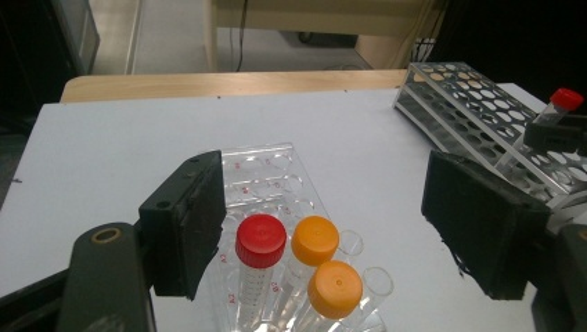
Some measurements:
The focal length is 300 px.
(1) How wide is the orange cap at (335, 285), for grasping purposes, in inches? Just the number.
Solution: 0.8
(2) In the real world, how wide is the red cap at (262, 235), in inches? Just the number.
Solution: 0.8
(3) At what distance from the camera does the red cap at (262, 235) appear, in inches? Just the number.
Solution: 4.8
